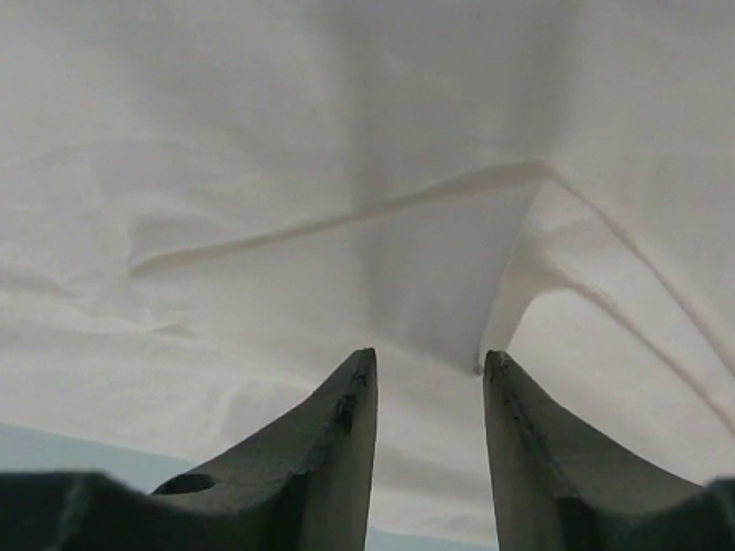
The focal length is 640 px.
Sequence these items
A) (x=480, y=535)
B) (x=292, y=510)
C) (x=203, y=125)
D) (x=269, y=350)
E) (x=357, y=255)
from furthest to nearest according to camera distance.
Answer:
(x=480, y=535) > (x=269, y=350) > (x=357, y=255) > (x=203, y=125) > (x=292, y=510)

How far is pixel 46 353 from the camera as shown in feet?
0.857

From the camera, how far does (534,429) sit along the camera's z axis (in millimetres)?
92

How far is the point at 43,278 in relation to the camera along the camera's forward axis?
0.698 ft

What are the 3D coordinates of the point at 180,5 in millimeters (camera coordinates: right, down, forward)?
(-37, -55, 134)

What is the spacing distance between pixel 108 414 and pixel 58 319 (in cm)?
6.9

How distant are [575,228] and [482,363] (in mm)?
59

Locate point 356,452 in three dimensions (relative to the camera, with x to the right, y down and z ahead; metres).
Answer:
(-0.002, 0.029, 0.103)

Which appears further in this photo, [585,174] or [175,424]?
[175,424]

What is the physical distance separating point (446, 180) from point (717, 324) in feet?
0.286

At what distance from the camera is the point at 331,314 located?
190 millimetres

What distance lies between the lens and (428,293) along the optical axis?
0.177m

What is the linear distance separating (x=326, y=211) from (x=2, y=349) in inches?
6.91

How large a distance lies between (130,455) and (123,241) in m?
0.166

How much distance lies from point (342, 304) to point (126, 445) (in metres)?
0.170

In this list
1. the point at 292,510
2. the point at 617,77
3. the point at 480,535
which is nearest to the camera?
the point at 292,510

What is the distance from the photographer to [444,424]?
0.725 ft

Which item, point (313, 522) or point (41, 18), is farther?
point (41, 18)

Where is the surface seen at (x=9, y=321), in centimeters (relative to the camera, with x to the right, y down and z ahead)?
(-13.0, 1.7, 24.7)

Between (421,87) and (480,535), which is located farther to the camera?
(480,535)

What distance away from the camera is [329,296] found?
0.602 feet

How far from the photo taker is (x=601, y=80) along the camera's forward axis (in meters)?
0.128

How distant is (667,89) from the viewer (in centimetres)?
12.7
